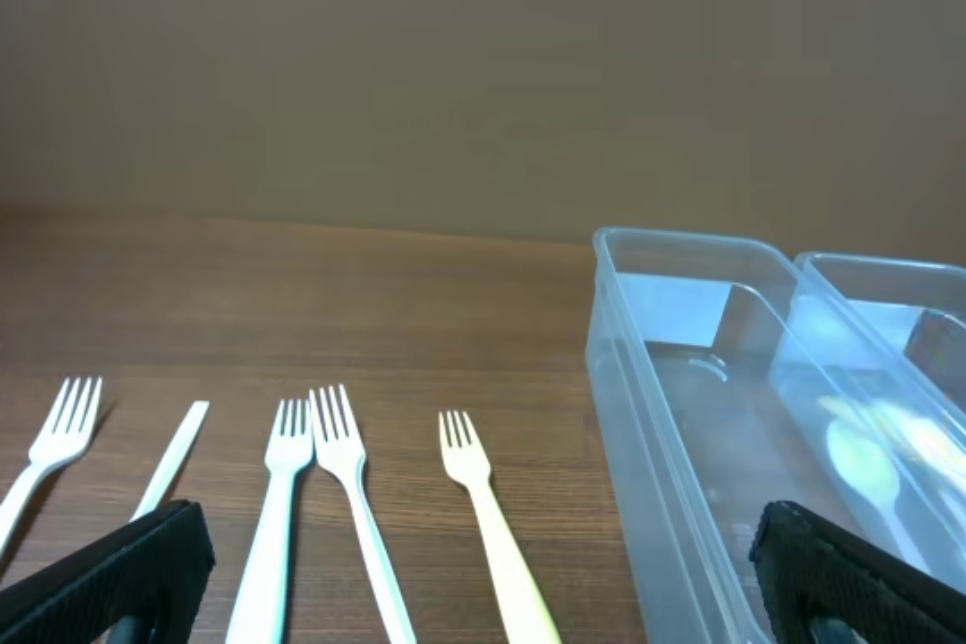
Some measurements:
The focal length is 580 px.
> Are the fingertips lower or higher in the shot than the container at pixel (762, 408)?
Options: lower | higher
lower
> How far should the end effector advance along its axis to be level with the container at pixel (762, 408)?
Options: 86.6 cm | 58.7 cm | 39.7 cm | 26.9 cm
26.9 cm
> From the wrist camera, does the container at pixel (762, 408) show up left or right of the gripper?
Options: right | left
right
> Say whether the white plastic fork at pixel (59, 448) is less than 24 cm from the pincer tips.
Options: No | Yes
No
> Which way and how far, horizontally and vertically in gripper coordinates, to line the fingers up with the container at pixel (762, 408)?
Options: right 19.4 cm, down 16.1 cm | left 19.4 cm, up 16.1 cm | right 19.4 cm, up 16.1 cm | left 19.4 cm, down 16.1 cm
right 19.4 cm, down 16.1 cm
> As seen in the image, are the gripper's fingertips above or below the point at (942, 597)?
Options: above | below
above
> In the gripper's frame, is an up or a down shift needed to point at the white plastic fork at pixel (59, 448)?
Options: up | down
down
